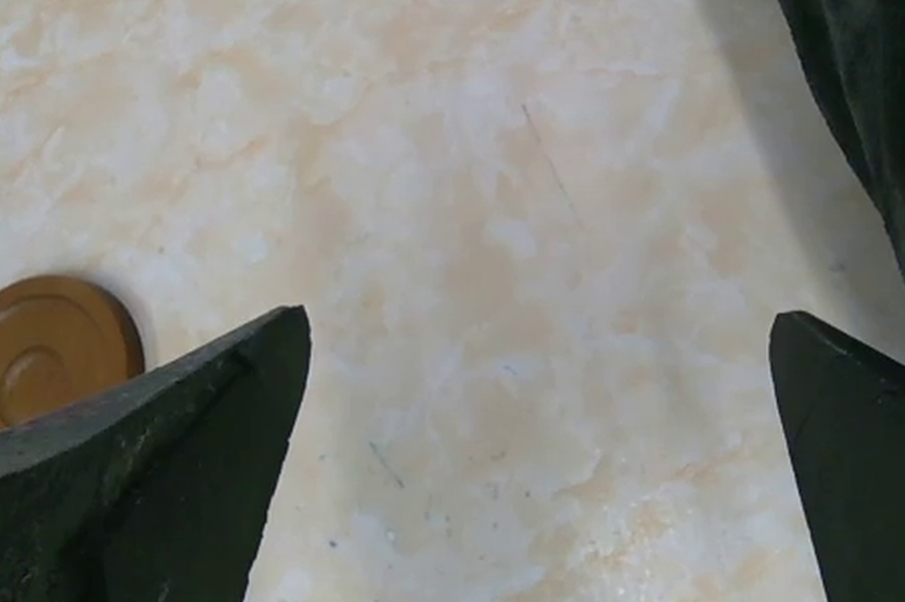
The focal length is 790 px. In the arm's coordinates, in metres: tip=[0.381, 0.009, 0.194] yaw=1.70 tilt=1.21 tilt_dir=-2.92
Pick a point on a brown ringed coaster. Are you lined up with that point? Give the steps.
Brown ringed coaster: at (51, 340)
Where the gripper would land if it went straight down: (649, 403)
Offset right in the picture ≈ -0.282 m
Offset up in the picture ≈ 0.032 m
Picture right, in the arm's axes = (cos(yaw), sin(yaw)) = (cos(1.70), sin(1.70)) = (-0.129, 0.992)
Picture up, in the arm's axes = (-sin(yaw), cos(yaw)) = (-0.992, -0.129)
Move = offset right * picture right + offset up * picture up = -0.282 * (-0.129, 0.992) + 0.032 * (-0.992, -0.129) = (0.005, -0.284) m
Goal = tip + move = (0.381, 0.009) + (0.005, -0.284) = (0.386, -0.275) m
Distance to move = sqrt(0.005^2 + (-0.284)^2) = 0.284 m
Lined up (within 0.02 m)? 0.284 >= 0.02, so no
